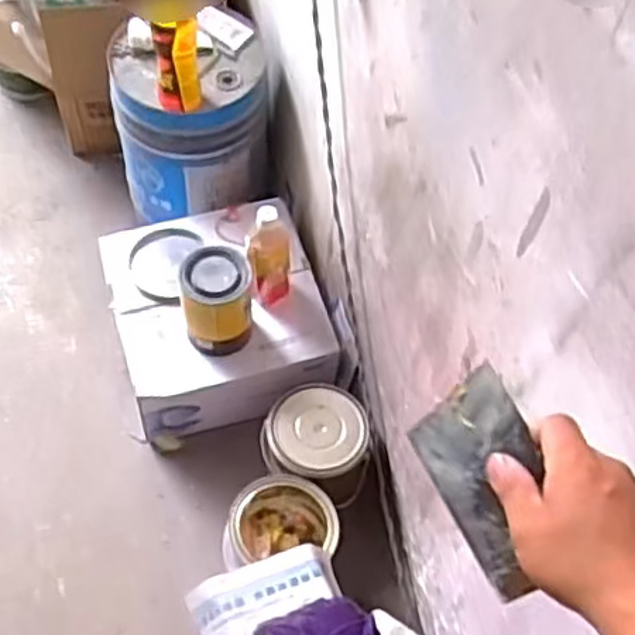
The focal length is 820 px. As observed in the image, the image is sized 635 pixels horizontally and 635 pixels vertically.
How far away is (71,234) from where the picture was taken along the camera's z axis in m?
1.592

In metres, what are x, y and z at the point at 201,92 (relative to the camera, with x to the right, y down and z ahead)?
(-0.186, -0.348, 1.347)

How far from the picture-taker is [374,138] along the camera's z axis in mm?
1081

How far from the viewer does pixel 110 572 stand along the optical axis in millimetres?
1238

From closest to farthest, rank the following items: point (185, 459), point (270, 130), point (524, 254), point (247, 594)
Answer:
point (524, 254)
point (247, 594)
point (185, 459)
point (270, 130)

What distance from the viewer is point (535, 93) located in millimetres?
712

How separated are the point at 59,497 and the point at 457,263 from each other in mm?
773

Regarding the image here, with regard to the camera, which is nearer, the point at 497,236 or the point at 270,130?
the point at 497,236

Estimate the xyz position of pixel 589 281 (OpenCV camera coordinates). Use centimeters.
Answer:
(21.0, -2.5, 66.2)

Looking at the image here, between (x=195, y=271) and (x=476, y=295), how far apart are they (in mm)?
484

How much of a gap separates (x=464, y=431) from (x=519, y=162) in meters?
0.317

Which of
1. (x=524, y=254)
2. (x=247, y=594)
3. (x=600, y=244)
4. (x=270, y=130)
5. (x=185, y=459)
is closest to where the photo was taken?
(x=600, y=244)

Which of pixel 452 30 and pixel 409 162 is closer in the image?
pixel 452 30

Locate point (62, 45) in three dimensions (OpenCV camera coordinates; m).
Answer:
(-0.473, -0.494, 1.574)

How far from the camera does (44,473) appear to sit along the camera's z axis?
130.5 cm

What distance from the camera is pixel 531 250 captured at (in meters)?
0.750

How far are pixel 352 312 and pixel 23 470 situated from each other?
59.5 cm

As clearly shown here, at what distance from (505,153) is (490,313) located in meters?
0.162

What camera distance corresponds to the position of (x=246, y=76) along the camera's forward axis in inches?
55.26

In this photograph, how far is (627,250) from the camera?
0.617 metres

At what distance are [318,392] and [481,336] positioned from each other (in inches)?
17.10

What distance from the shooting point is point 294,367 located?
131.4 centimetres
